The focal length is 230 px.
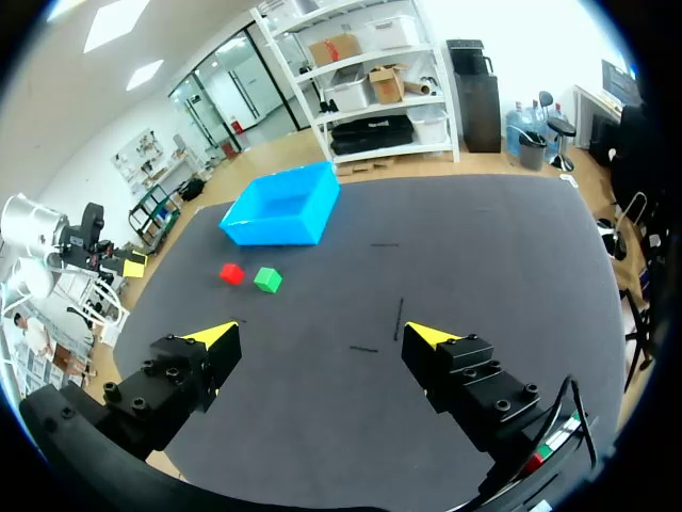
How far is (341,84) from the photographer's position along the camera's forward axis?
1301 millimetres

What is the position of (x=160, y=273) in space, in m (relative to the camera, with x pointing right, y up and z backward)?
(-0.575, -0.084, -0.609)

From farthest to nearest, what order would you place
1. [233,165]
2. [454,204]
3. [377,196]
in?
1. [233,165]
2. [377,196]
3. [454,204]

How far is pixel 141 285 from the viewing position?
2294 mm

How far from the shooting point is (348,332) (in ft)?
0.912

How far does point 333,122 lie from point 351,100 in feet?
1.989

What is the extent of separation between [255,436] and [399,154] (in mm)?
1913

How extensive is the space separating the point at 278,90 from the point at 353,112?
226.7 cm

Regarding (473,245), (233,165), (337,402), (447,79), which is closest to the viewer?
(337,402)

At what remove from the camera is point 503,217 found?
0.924ft

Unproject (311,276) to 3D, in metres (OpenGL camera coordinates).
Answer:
(-0.029, -0.045, -0.364)

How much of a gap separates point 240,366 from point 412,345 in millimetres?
302

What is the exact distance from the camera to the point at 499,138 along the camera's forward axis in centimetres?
128.4

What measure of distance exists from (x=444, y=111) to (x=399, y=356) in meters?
1.838

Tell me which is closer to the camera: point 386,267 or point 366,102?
point 386,267

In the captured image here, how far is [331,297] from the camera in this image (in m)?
0.324

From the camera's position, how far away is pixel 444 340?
0.261 ft

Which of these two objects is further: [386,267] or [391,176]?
[391,176]

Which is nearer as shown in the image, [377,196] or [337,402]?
[337,402]

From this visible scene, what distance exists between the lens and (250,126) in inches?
141.79

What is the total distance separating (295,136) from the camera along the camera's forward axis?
329.0cm

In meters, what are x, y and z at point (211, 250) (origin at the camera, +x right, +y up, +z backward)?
(-0.315, -0.003, -0.548)

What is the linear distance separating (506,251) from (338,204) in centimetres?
32.9
